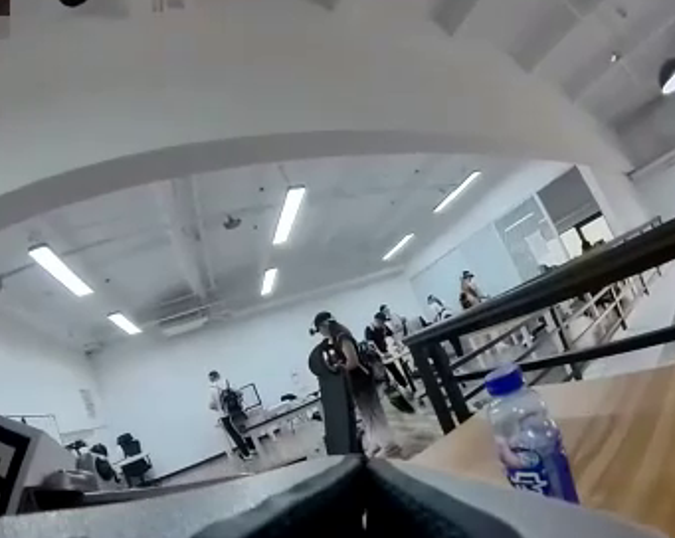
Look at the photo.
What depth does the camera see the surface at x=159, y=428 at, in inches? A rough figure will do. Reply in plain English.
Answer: The surface at x=159, y=428 appears at a camera distance of 180 in.
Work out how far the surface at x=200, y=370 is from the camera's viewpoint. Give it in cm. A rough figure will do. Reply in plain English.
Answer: The camera is separated from the surface at x=200, y=370 by 518 cm.
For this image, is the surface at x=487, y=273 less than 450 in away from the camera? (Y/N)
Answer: Y
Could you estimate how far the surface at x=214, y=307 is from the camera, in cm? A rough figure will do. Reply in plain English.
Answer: The estimated depth of the surface at x=214, y=307 from the camera is 551 cm.
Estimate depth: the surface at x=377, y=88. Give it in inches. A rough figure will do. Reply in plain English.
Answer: Along the camera's viewing axis, the surface at x=377, y=88 is 78 in out.
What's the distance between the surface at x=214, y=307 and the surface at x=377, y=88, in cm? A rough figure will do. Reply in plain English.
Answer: The distance from the surface at x=214, y=307 to the surface at x=377, y=88 is 482 cm.
